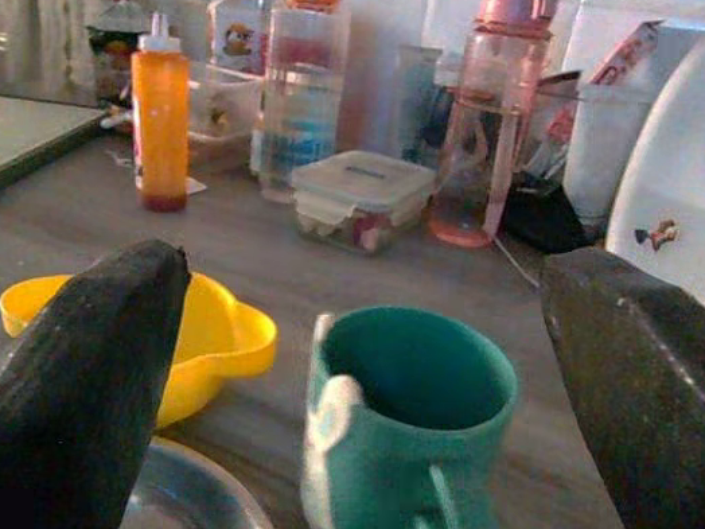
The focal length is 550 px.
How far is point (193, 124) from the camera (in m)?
0.618
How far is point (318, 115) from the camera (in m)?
0.582
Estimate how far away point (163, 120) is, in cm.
50.2
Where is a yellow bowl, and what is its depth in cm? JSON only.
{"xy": [225, 339], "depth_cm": 28.9}
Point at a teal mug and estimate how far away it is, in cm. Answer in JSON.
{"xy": [398, 508], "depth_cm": 18.6}
